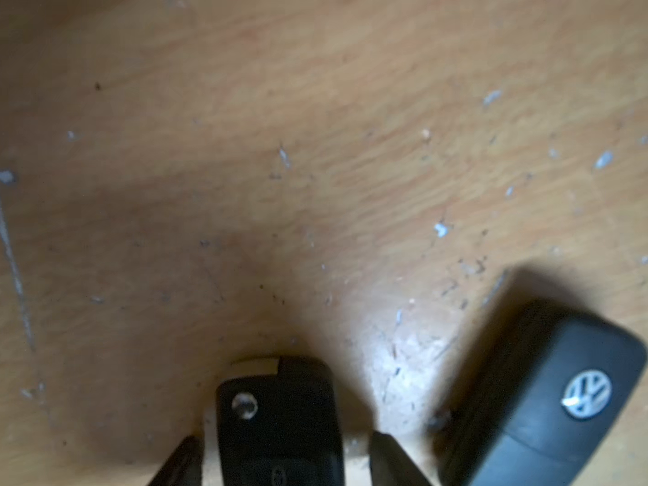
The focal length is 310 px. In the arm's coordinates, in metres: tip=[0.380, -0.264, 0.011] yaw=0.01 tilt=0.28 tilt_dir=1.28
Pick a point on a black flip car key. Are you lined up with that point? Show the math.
Black flip car key: at (280, 453)
Spot straight below the gripper: (281, 448)
Gap right in the image: about -0.002 m
Gap up in the image: about 0.014 m
Image right, in the arm's axes = (cos(yaw), sin(yaw)) = (cos(0.01), sin(0.01)) = (1.000, 0.010)
Image up, in the arm's axes = (-sin(yaw), cos(yaw)) = (-0.010, 1.000)
Move = gap right * image right + gap up * image up = -0.002 * (1.000, 0.010) + 0.014 * (-0.010, 1.000) = (-0.002, 0.014) m
Goal = tip + move = (0.380, -0.264) + (-0.002, 0.014) = (0.378, -0.250) m
Length of the move = sqrt((-0.002)^2 + 0.014^2) = 0.014 m
Lined up (within 0.02 m)? 0.014 < 0.02, so yes
